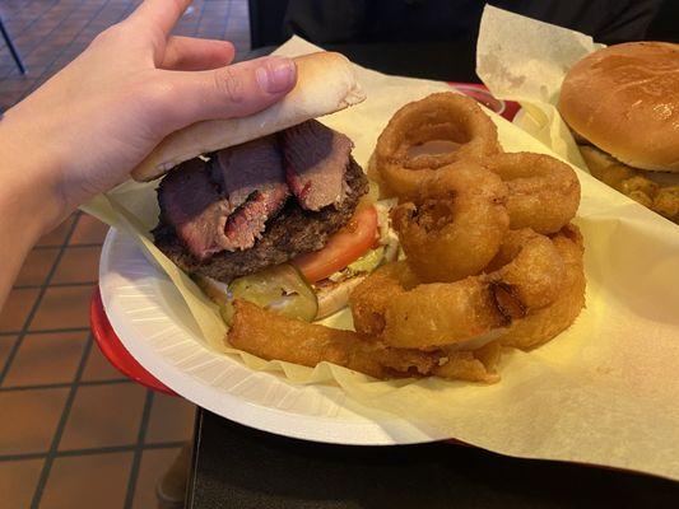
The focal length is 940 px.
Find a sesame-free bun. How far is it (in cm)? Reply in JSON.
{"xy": [288, 112], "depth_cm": 43.4}
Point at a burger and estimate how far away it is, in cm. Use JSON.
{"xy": [273, 200], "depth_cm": 46.0}
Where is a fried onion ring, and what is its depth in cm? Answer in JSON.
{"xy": [348, 349], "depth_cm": 42.4}
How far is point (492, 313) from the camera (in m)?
0.39
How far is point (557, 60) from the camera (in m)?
0.61
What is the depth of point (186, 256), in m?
0.47
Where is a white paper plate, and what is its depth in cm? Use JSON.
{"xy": [222, 372], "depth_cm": 41.4}
